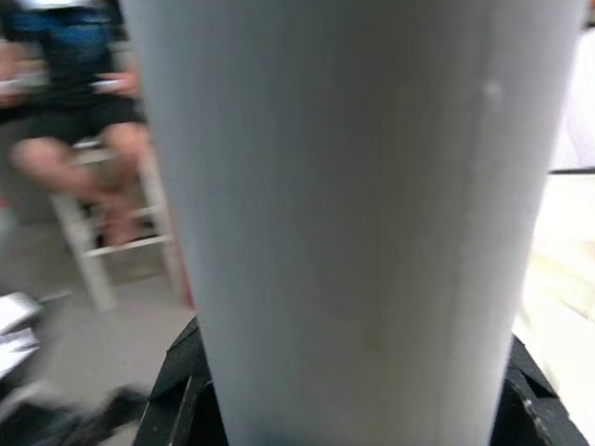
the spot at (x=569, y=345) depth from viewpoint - 308 millimetres
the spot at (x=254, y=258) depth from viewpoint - 48 millimetres
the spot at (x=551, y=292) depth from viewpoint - 358 millimetres
